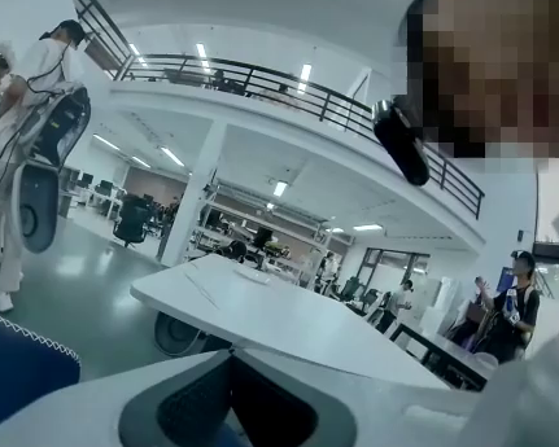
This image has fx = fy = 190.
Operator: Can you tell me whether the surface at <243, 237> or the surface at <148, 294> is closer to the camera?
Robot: the surface at <148, 294>
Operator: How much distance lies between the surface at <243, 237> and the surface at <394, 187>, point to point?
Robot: 2.59 m
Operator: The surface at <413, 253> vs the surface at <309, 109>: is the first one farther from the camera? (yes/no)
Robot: yes
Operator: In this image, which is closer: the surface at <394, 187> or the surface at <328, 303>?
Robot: the surface at <328, 303>
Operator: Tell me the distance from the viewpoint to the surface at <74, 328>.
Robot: 0.68 m
